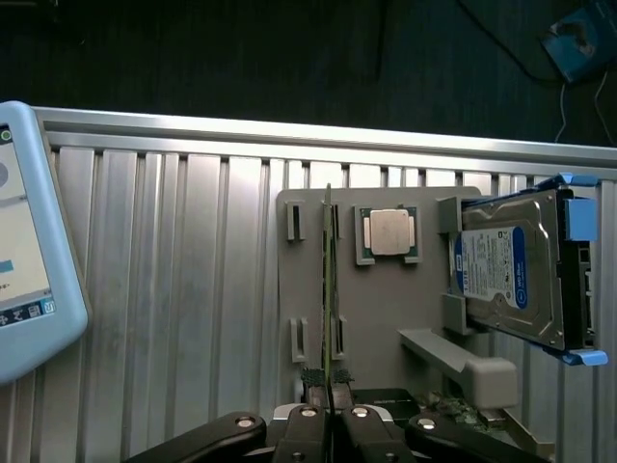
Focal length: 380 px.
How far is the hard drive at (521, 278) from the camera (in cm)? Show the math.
Physical span ~ 10.2 cm
Endpoints: (520, 337), (524, 193)
Apparent span = sqrt((524 - 520)**2 + (337 - 193)**2) = 144 px
Distance from the camera = focal length * physical span / apparent span = 380 * 10.2 / 144 = 26.9 cm
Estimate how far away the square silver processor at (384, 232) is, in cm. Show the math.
Physical span ~ 5.0 cm
Endpoints: (363, 233), (414, 231)
Apparent span = sqrt((414 - 363)**2 + (233 - 231)**2) = 51 px
Distance from the camera = focal length * physical span / apparent span = 380 * 5.0 / 51 = 37.3 cm
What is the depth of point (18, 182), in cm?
31.6
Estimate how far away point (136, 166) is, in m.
0.364
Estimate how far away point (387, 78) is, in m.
1.271
